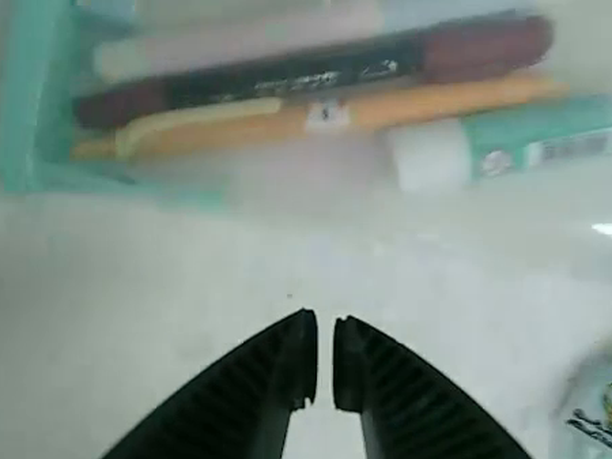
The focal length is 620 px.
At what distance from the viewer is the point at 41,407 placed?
19.5 centimetres

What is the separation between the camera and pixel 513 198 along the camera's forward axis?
197 mm

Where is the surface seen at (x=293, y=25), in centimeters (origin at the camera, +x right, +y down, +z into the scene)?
(-0.4, -6.1, 18.8)

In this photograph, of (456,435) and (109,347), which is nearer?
(456,435)

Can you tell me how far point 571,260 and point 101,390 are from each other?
0.16 m

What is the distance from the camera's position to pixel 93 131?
0.628 ft

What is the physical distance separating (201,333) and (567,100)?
137mm

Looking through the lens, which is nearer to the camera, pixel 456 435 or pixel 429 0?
pixel 456 435

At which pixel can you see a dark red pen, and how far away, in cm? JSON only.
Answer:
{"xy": [327, 64], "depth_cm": 19.0}

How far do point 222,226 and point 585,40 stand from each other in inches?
5.10

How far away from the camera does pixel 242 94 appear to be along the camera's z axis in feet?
0.62

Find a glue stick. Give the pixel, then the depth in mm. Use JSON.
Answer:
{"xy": [516, 147], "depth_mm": 192}

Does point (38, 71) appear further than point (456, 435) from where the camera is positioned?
Yes

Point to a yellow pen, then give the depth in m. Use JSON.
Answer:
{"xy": [327, 115], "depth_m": 0.190}

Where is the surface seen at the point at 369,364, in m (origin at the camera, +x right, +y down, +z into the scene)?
(0.012, 0.026, 0.120)

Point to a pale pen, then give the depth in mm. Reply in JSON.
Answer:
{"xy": [327, 18], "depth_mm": 188}

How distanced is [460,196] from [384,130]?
0.03m

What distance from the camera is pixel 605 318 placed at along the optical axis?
201mm

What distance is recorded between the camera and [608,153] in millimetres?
196

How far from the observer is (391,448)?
0.10 meters

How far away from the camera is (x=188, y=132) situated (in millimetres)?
188
